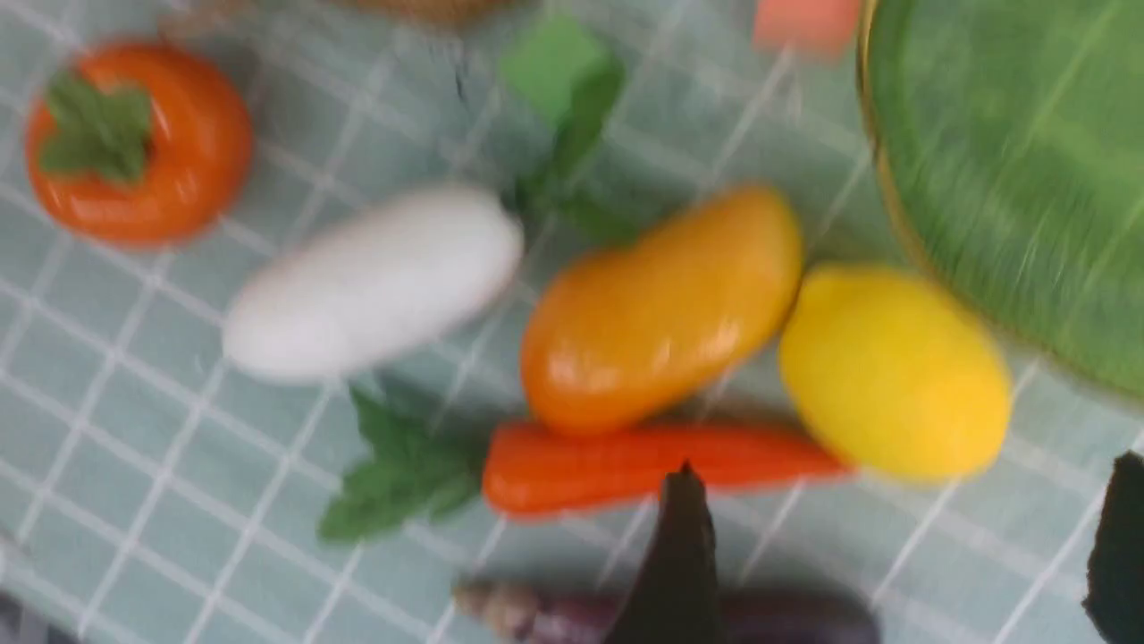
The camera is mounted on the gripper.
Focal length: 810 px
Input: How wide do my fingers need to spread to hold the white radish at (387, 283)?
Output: roughly 5.3 cm
